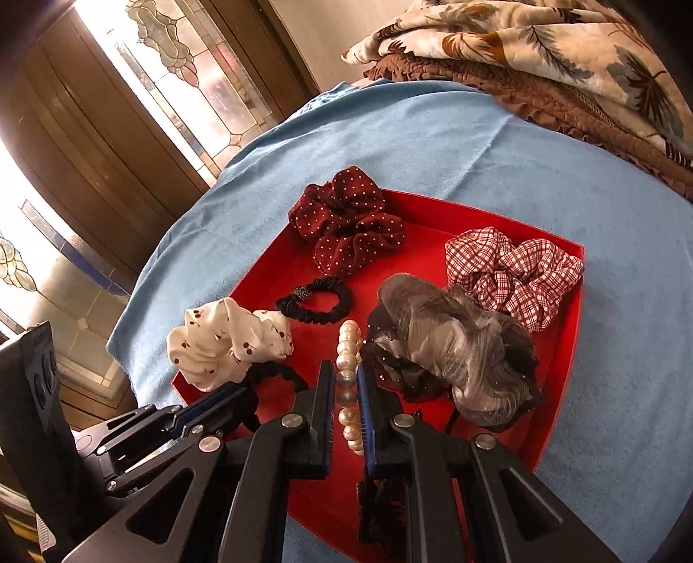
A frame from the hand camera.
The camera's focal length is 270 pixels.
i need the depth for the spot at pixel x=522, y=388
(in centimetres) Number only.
8.5
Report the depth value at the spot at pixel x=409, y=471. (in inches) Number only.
2.5
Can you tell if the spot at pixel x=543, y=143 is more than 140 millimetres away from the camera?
Yes
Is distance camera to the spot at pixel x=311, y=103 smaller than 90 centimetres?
Yes
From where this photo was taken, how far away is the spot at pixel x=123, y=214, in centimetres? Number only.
58.3
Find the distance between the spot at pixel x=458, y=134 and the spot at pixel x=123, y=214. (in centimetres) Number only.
88.9
